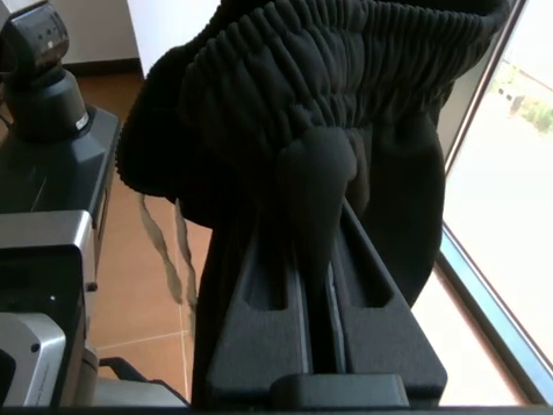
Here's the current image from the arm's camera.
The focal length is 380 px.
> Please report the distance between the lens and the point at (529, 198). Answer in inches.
Roughly 44.4 in from the viewpoint.
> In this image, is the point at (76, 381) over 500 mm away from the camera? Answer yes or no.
No
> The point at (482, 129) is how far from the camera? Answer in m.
Looks like 1.236 m.
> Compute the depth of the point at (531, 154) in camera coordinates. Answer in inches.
42.8 in from the camera.
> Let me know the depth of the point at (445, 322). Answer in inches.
46.6 in.
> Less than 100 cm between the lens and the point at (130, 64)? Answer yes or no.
No
